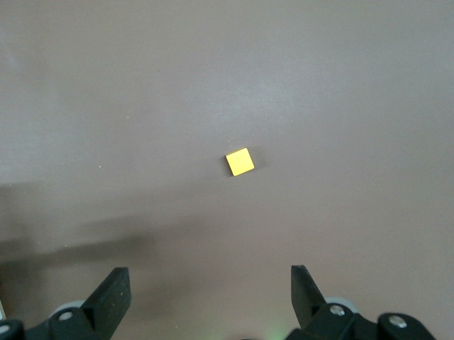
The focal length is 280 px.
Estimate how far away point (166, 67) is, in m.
0.637
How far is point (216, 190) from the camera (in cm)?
67.6
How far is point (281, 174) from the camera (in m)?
0.675
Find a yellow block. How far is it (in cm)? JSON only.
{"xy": [240, 162], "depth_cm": 65.6}
